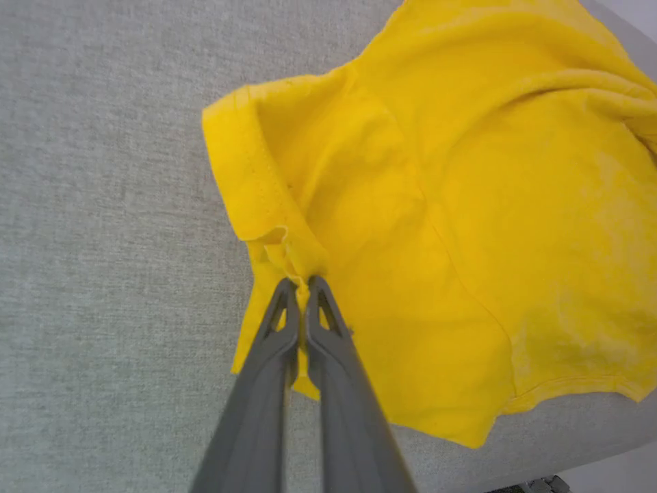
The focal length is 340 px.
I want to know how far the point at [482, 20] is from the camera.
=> 18.4 cm
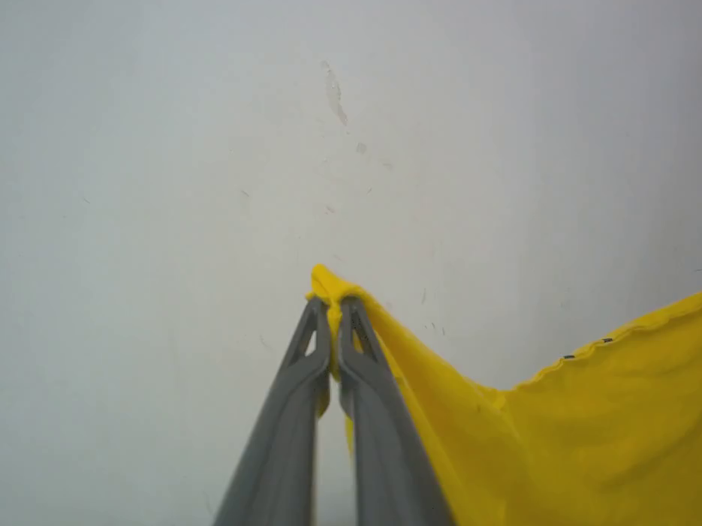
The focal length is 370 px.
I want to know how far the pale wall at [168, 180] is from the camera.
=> 46.4 cm
